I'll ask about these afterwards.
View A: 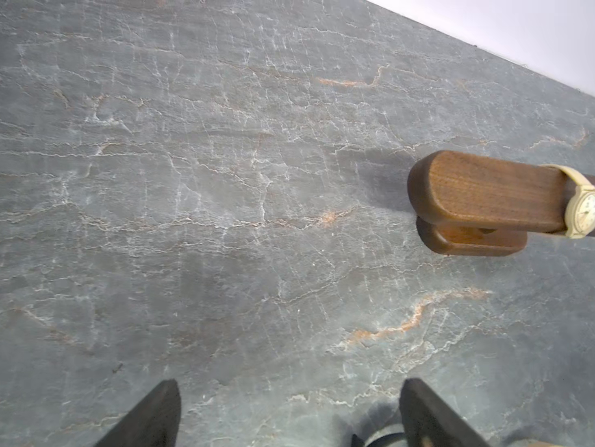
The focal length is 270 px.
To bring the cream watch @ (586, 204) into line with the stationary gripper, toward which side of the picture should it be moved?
left

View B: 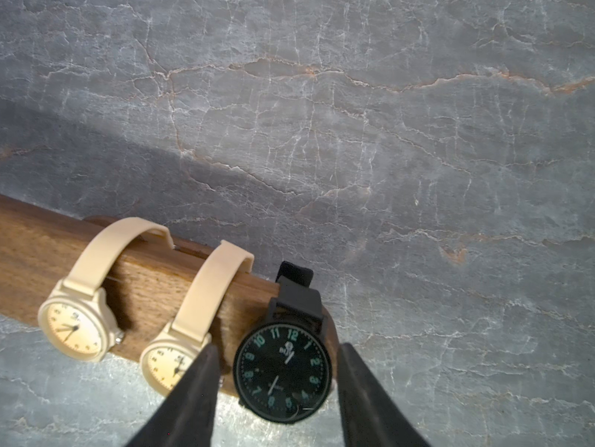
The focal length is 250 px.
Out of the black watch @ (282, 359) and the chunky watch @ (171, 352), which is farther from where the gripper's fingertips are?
chunky watch

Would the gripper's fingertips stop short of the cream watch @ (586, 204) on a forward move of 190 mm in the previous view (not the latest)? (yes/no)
no

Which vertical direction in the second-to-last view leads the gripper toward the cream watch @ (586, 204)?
up

